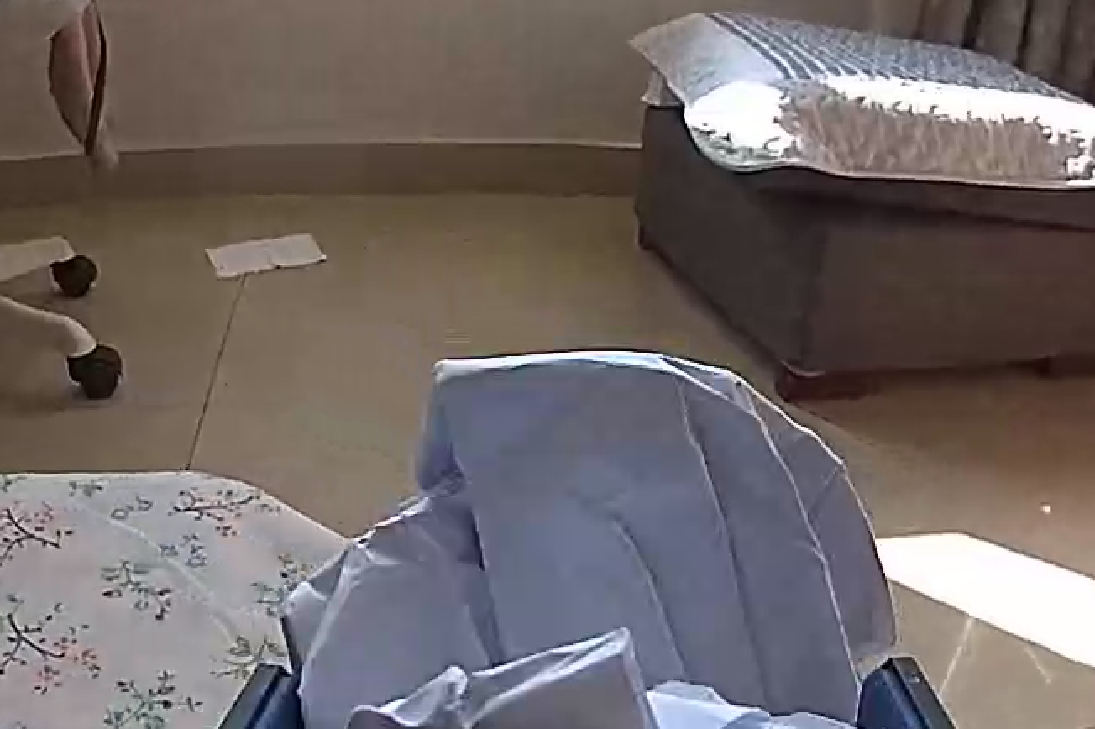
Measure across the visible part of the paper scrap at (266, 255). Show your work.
Actual span ≈ 17.2 cm
Endpoints: (209, 265), (321, 247)
Apparent span = √((321 - 209)² + (265 - 247)²) = 113 px
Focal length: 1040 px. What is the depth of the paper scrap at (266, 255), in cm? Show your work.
Distance = focal length · actual span / apparent span = 1040 · 17.2 / 113 = 158.3 cm
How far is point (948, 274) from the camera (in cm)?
117.3
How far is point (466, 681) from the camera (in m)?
0.10
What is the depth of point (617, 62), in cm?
175.7
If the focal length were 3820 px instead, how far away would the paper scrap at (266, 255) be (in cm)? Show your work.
Distance = focal length · actual span / apparent span = 3820 · 17.2 / 113 = 581.5 cm
